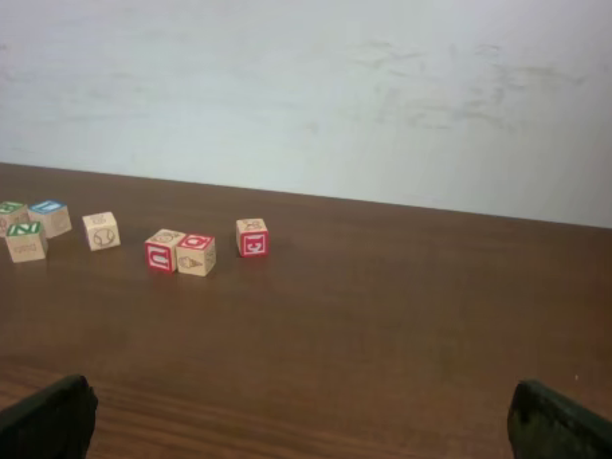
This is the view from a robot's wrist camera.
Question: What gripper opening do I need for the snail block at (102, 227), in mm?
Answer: 32 mm.

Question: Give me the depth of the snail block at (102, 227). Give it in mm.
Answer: 462 mm.

